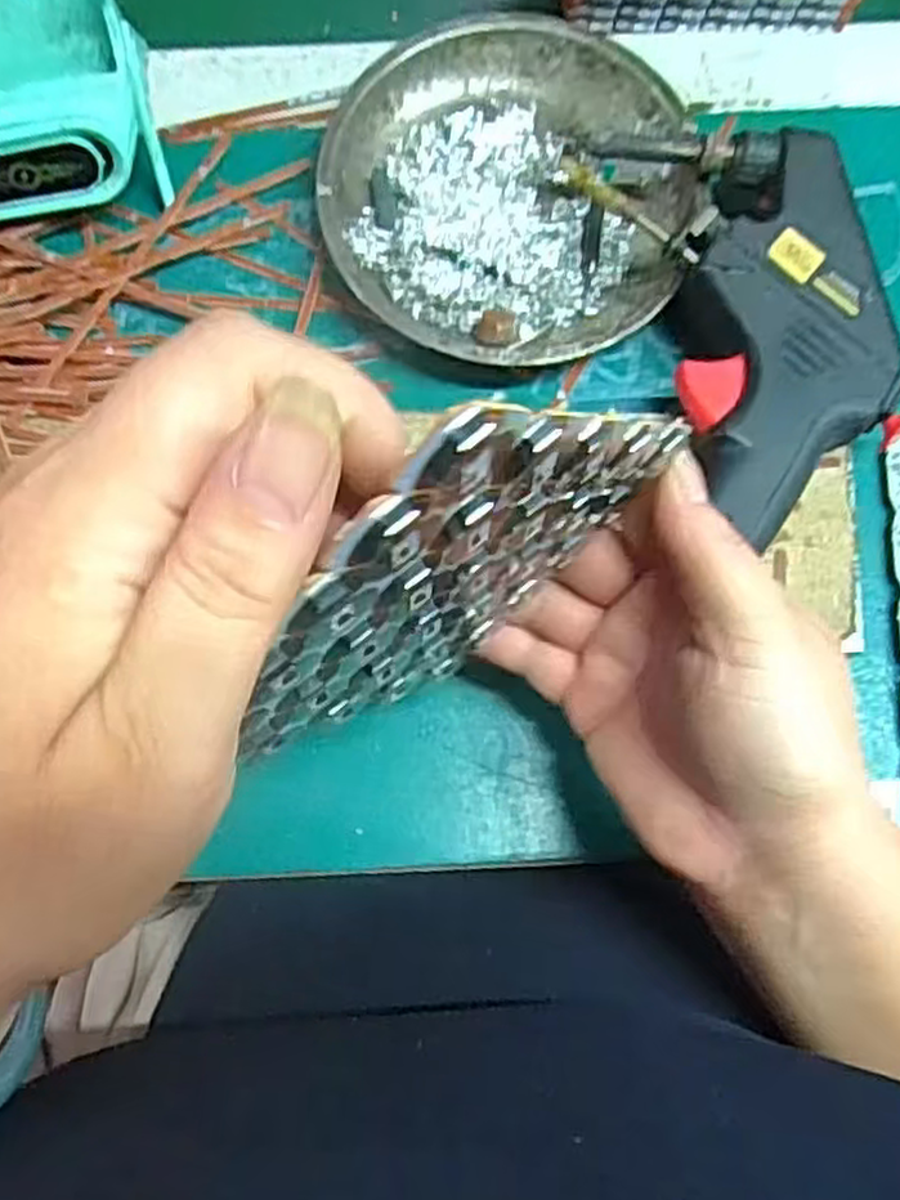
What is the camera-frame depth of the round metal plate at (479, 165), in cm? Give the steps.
Edge pixels: (315, 189), (706, 189)
True span parallel to the image plane ≈ 15.0 cm
Apparent span = 706 − 315 = 391 px
Focal length ≈ 920 px
Distance = focal length × true span ÷ apparent span = 920 × 15.0 ÷ 391 = 35.3 cm
